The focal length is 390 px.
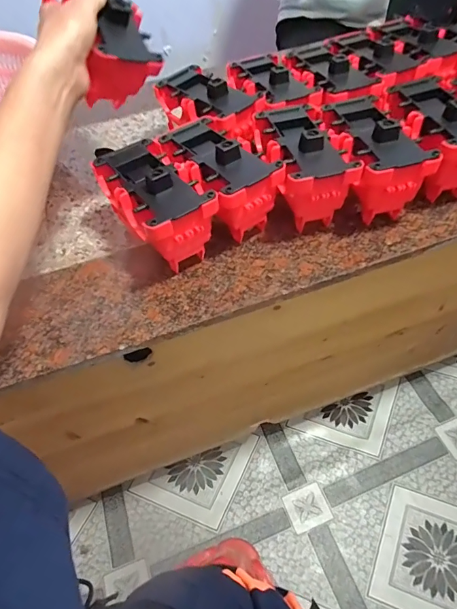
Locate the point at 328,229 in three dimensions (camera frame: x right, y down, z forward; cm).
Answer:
(12.1, -9.1, 47.4)

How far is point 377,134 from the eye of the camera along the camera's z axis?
1.378 feet

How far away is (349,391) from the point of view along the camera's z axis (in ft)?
2.935

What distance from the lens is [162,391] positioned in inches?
25.07

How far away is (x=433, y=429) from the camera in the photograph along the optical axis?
3.089ft

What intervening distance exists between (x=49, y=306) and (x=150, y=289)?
11.0 cm

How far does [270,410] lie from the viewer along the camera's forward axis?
2.702ft

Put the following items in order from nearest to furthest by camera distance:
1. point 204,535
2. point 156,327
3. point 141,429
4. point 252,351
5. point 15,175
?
point 15,175 → point 156,327 → point 252,351 → point 141,429 → point 204,535

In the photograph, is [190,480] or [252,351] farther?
[190,480]

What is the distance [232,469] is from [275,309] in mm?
529

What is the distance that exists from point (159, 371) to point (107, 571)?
1.770 feet

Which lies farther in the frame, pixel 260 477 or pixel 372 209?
pixel 260 477

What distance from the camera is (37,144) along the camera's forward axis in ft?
1.035

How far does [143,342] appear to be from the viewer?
397mm

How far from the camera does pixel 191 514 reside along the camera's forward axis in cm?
87.1

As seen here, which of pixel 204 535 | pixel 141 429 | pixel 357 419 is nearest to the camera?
pixel 141 429

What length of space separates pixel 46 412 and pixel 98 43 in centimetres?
45.8

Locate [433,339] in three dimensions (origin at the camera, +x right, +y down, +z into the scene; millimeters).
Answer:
(448, 77, 859)

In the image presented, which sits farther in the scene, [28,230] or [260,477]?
[260,477]

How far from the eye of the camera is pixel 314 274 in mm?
434

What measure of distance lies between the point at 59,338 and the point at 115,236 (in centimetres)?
15.4

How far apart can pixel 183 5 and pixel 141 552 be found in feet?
6.048

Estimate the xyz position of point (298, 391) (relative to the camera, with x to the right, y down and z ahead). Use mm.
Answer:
(142, 175, 795)
